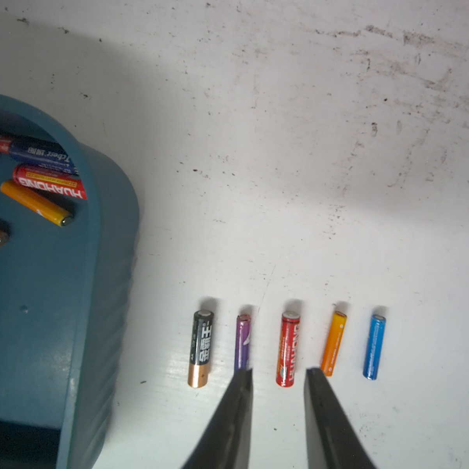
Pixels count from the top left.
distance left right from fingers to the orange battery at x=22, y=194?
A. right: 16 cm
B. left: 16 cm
B.
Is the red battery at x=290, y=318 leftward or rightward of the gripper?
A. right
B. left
A.
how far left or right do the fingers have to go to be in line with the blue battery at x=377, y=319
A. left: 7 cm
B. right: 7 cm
B.
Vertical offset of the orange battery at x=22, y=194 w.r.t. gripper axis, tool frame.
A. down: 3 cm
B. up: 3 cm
B.
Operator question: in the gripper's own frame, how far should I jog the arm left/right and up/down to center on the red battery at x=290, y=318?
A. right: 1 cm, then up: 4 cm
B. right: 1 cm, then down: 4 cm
B.
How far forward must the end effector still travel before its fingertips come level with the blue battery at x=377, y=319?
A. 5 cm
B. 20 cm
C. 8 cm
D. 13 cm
C.
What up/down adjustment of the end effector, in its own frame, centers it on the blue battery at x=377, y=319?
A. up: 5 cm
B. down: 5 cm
B.
